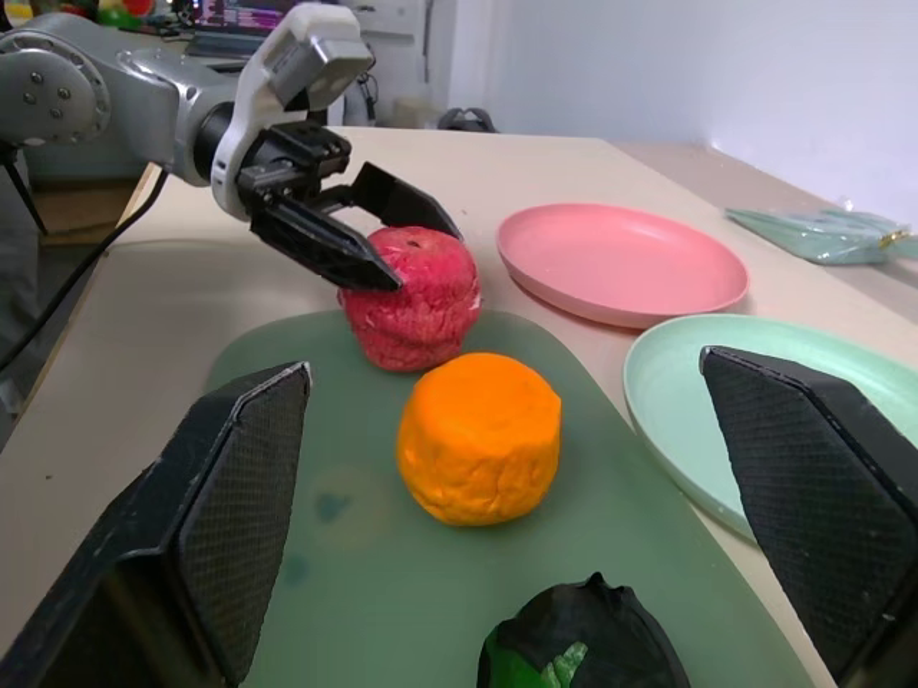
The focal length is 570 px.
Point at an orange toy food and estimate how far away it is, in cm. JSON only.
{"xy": [479, 433], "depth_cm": 21.0}
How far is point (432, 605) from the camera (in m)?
0.207
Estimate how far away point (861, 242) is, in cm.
54.1
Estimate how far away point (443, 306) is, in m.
0.295
